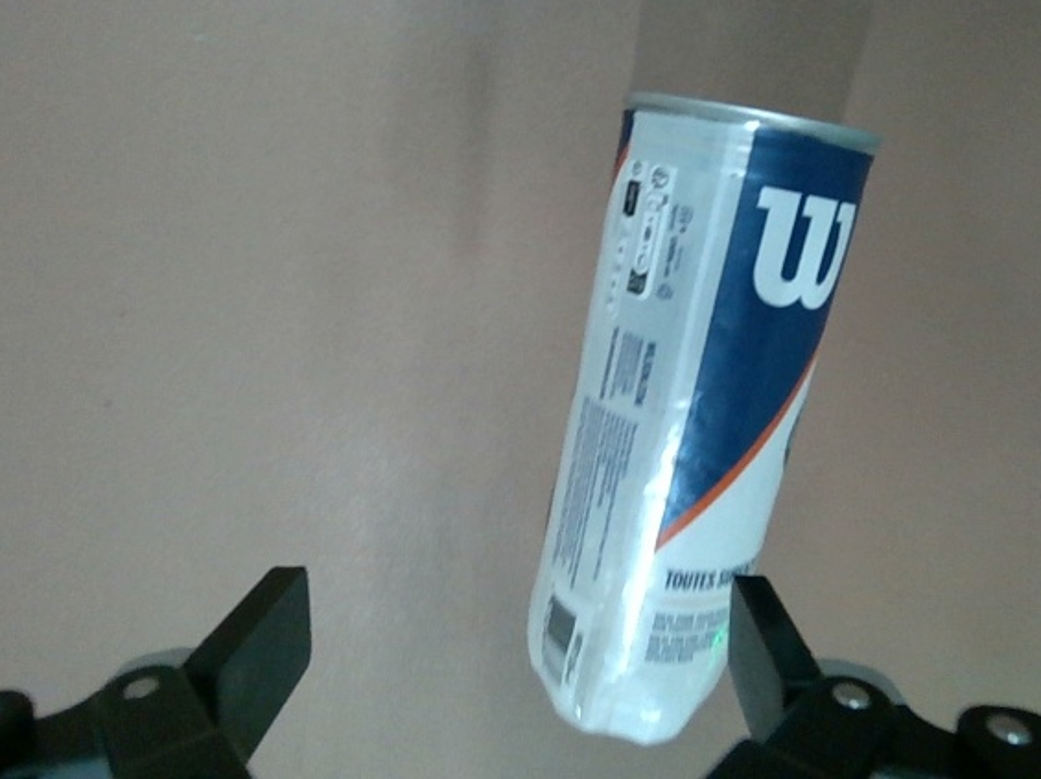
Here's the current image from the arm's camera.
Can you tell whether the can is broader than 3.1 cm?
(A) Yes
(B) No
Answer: A
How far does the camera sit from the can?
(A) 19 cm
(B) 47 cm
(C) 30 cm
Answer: A
